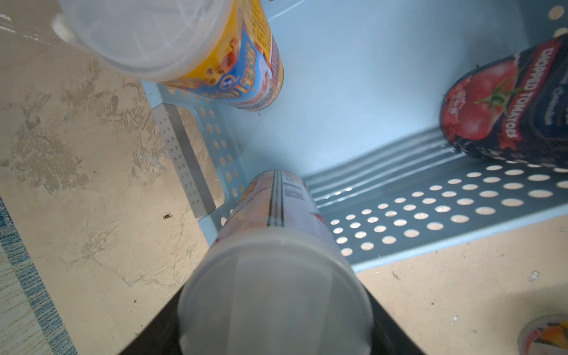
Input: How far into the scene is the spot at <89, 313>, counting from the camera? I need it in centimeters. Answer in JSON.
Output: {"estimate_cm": 28.4}
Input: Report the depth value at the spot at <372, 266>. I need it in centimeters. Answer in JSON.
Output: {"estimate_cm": 13.1}
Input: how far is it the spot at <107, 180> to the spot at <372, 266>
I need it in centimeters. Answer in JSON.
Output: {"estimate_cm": 30.0}
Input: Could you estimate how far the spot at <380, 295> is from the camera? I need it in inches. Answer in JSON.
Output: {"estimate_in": 8.5}
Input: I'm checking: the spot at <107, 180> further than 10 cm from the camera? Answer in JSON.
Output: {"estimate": true}
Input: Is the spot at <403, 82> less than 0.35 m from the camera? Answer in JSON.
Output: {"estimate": true}
